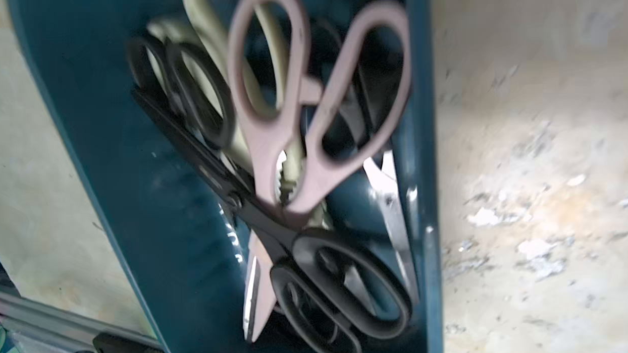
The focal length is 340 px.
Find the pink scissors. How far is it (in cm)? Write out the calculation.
Location: (270, 132)
Edge pixels: (231, 94), (397, 124)
Size in pixels = √((397 - 231)² + (124 - 94)²) = 169 px
True size ≈ 7.0 cm
Depth = focal length · true size / size in pixels = 340 · 7.0 / 169 = 14.1 cm
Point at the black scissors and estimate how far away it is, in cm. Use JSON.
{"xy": [307, 252], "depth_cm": 16.3}
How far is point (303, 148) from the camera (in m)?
0.151
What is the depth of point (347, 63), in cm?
12.8
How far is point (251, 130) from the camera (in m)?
0.145
